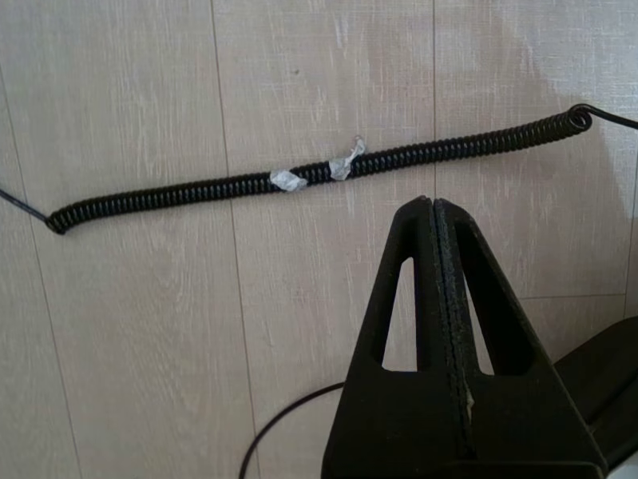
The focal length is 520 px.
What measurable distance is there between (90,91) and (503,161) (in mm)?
402

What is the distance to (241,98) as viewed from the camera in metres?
0.507

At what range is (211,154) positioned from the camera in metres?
0.523

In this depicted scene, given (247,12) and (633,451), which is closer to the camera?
(633,451)

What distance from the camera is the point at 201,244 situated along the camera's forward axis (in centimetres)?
54.4

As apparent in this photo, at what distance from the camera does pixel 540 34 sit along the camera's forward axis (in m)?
0.451

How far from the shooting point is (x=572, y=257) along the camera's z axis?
0.484 m

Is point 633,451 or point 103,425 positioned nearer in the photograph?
point 633,451

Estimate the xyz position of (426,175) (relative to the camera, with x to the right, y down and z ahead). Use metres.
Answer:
(0.104, -0.062, 0.491)

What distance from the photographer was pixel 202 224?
1.770ft

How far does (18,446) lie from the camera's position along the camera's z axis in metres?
0.635

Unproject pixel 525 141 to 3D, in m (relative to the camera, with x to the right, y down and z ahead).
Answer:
(0.186, -0.088, 0.445)

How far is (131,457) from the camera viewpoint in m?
0.616

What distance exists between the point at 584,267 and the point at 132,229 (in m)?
0.455

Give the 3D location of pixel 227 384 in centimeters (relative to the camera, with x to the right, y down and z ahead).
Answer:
(-9.6, 15.5, 57.5)

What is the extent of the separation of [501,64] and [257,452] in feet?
1.579

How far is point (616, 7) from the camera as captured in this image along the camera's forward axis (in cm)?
43.3

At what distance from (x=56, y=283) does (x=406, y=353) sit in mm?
373

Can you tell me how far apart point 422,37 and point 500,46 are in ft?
0.239

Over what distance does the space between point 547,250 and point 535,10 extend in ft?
0.736

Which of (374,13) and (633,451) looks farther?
(374,13)
